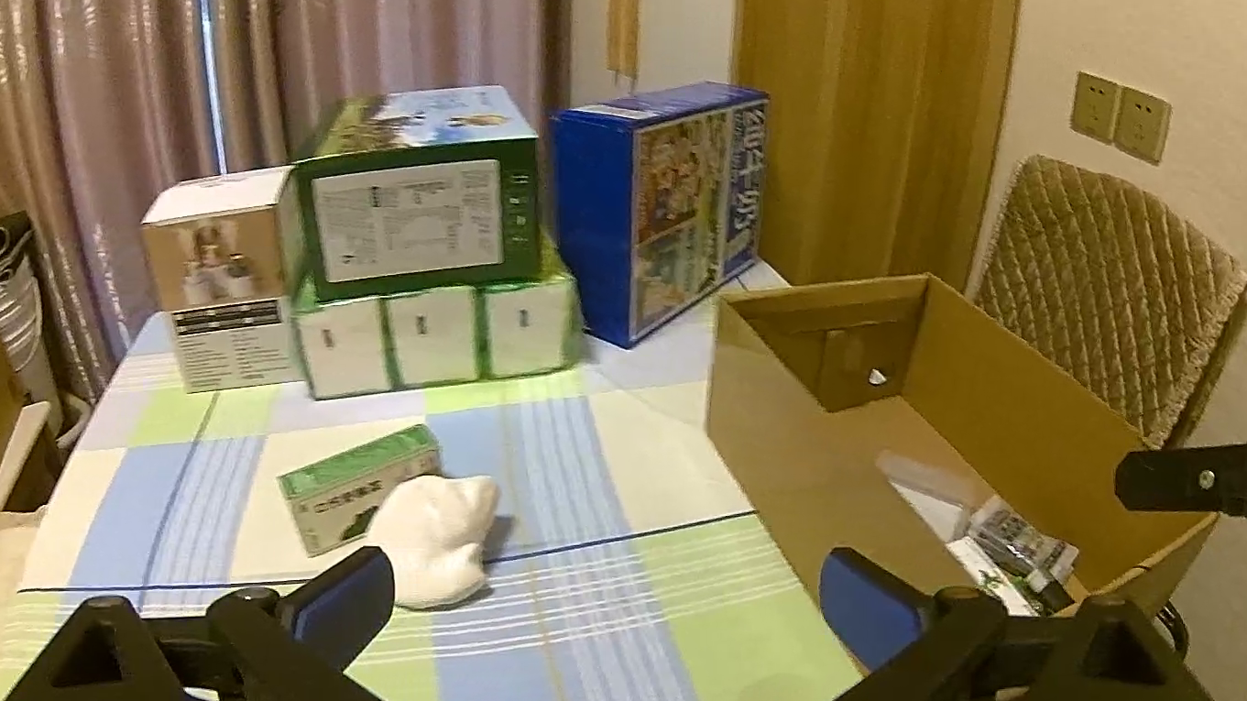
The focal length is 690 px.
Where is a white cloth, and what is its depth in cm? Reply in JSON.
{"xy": [431, 524], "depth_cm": 42.3}
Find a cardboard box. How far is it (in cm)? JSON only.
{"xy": [415, 185], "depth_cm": 51.8}
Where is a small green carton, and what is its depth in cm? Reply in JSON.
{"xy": [333, 499], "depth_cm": 43.1}
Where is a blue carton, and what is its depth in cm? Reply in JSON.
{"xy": [660, 176], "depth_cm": 61.5}
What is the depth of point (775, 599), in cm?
42.9
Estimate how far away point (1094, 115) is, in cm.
74.1
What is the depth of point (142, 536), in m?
0.438
